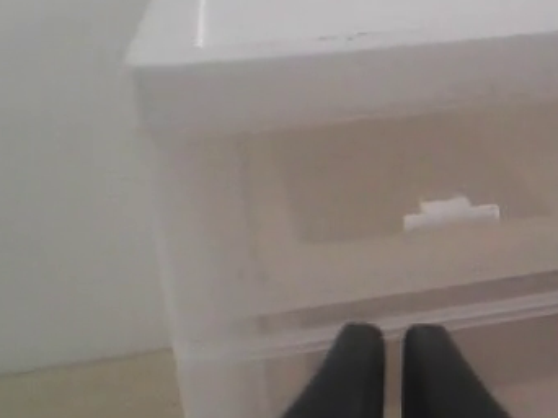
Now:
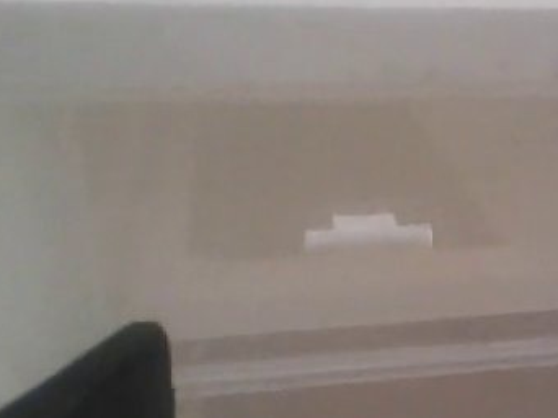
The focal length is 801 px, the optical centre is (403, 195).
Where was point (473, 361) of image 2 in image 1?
[534, 308]
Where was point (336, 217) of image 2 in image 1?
[423, 203]
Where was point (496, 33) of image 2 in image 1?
[539, 53]
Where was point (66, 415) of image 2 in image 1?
on the gripper
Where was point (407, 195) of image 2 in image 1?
[474, 181]
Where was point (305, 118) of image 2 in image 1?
[394, 128]
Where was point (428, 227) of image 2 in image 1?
[495, 206]
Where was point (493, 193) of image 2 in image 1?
[541, 174]
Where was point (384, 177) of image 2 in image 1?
[456, 168]
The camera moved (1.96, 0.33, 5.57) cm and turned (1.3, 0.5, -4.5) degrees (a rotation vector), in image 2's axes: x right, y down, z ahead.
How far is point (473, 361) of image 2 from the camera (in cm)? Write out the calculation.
In image 1: (534, 308)
Lens distortion: small
With the camera's turn undone = (534, 308) rotated by (-1.3, -0.5, 4.5) degrees = (517, 336)
Disparity in x = 517 - 473 = 44 px
Pixels from centre = 517 - 403 = 114 px
Depth = (focal length * move right - pixels from centre * move ahead) / disparity = (801 * 1.96 - 114 * 5.57) / 44 = (1569.96 - 634.98) / 44 = 934.98 / 44 = 21.2 cm
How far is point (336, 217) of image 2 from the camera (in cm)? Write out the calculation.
In image 1: (423, 203)
Lens distortion: small
With the camera's turn undone = (423, 203) rotated by (-1.3, -0.5, 4.5) degrees = (415, 222)
Disparity in x = 415 - 336 = 79 px
Pixels from centre = 415 - 403 = 12 px
Depth = (focal length * move right - pixels from centre * move ahead) / disparity = (801 * 1.96 - 12 * 5.57) / 79 = (1569.96 - 66.84) / 79 = 1503.12 / 79 = 19.0 cm
